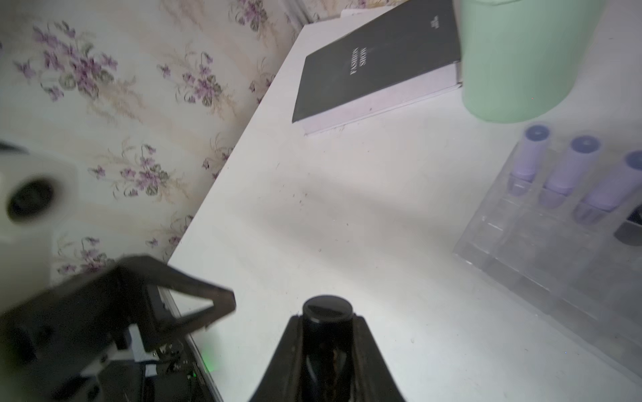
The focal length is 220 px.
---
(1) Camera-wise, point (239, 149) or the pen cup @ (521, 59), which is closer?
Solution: The pen cup @ (521, 59).
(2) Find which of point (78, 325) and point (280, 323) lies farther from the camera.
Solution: Point (280, 323).
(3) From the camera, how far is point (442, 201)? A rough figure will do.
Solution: 271 mm.
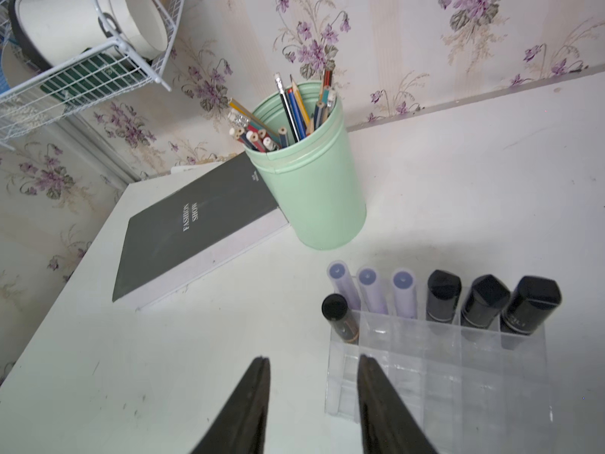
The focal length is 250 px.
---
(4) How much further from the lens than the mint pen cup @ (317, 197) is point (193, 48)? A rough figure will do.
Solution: 176 mm.
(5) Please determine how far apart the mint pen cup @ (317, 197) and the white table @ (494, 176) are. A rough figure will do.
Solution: 231 mm.
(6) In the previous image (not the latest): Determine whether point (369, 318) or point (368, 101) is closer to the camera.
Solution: Point (369, 318).
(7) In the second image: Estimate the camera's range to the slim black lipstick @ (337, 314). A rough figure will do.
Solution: 184 mm.
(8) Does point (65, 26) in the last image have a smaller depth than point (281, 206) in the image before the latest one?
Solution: Yes.
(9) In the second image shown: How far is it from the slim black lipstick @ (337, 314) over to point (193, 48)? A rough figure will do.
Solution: 478 mm.
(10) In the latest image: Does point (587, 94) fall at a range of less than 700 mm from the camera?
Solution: Yes.
